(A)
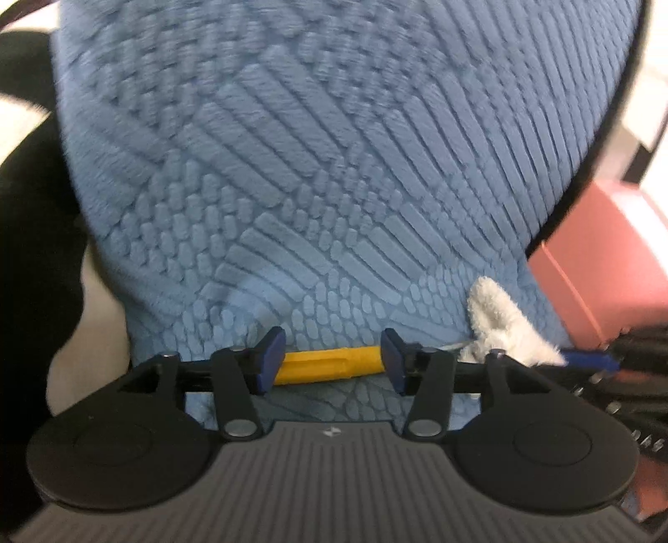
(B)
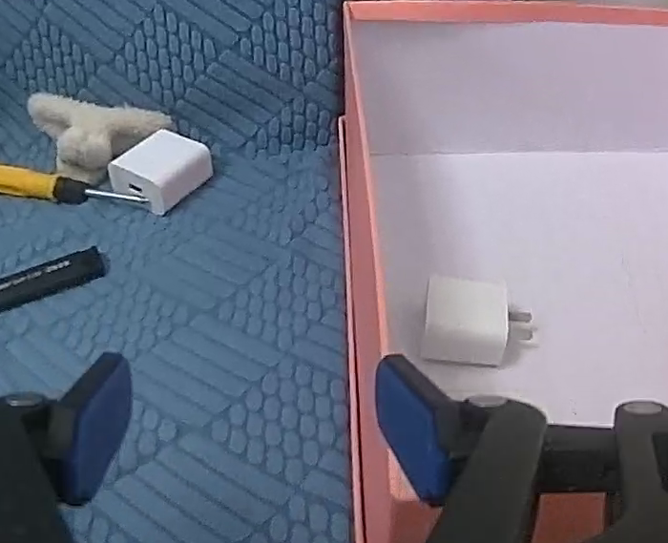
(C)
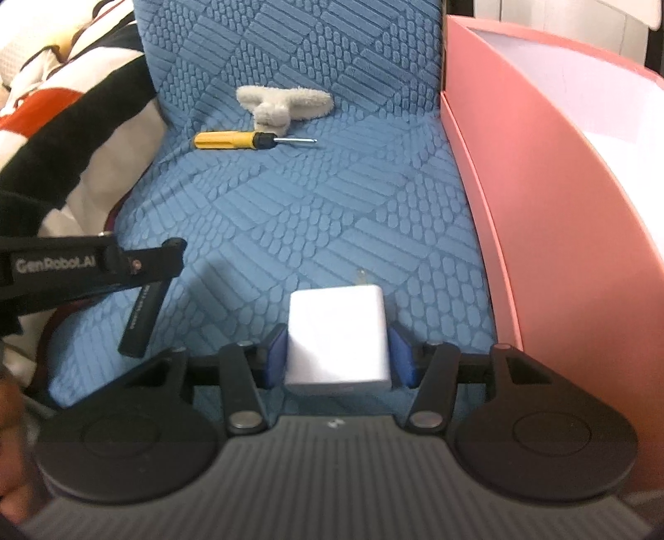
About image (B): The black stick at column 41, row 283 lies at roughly 0.41 metres from the camera.
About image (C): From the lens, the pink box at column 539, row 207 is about 0.12 metres away.
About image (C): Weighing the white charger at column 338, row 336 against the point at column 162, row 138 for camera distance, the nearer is the white charger at column 338, row 336.
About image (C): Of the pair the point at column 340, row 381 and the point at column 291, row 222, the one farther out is the point at column 291, row 222.
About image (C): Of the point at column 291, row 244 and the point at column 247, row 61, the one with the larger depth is the point at column 247, row 61.
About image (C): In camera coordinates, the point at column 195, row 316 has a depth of 0.22 metres.
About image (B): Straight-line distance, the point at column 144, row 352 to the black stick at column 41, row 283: 0.08 metres.
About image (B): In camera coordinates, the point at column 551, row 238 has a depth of 0.44 metres.
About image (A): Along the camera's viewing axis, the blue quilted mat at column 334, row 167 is 0.16 metres out.
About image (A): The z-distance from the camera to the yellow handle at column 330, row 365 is 0.17 metres.
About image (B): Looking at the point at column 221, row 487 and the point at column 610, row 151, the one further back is the point at column 610, row 151.
